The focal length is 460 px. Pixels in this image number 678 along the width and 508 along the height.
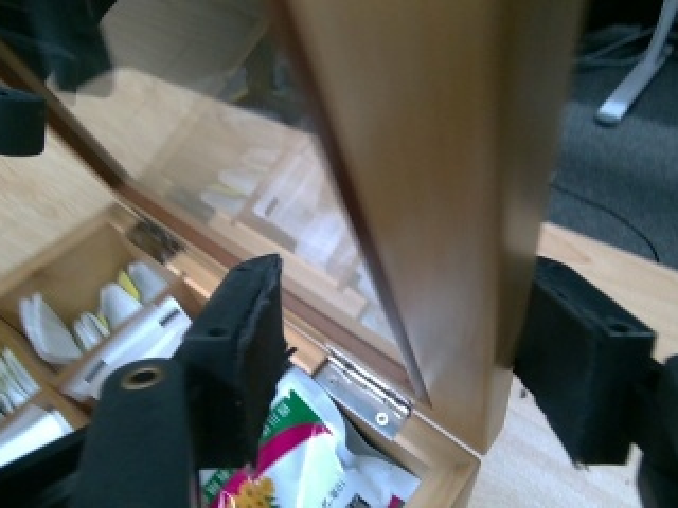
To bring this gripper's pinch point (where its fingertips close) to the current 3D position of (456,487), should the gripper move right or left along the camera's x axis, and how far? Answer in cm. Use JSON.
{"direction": "right", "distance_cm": 2.4}

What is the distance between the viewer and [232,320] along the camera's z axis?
0.076 meters

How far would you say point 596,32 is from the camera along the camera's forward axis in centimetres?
173.4

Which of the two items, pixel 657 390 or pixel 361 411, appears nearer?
pixel 657 390

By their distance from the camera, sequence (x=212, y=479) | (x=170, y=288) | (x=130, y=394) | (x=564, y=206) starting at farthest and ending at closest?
(x=564, y=206), (x=170, y=288), (x=212, y=479), (x=130, y=394)

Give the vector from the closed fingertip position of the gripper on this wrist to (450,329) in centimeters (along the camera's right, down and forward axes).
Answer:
(0.6, 0.6, -3.5)

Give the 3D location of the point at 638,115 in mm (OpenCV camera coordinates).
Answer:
(937, -434, 1397)

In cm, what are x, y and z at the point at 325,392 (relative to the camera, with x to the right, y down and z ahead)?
(-0.5, 5.2, 17.3)

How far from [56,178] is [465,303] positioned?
44.5cm

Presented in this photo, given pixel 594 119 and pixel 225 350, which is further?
pixel 594 119

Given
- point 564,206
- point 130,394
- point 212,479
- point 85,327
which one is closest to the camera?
point 130,394

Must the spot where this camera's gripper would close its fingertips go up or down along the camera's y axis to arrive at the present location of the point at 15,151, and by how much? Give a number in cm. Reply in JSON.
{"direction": "up", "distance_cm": 4.3}

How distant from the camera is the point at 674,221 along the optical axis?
1116 millimetres

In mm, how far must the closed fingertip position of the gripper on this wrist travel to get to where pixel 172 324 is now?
136

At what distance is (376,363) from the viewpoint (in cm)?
17.0

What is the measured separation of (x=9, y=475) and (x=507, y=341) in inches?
3.01

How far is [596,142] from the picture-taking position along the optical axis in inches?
52.81

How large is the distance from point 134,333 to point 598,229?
47.10 inches

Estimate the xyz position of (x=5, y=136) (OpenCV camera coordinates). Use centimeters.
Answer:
(-11.5, -4.1, 16.2)

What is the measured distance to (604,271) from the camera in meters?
0.275

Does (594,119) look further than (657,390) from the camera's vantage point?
Yes

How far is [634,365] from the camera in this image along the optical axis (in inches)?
2.61

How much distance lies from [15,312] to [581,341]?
255 millimetres

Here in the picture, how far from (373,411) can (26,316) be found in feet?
0.579

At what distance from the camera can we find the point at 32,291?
0.235 m

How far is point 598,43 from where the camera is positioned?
66.19 inches

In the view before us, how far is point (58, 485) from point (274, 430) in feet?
0.372
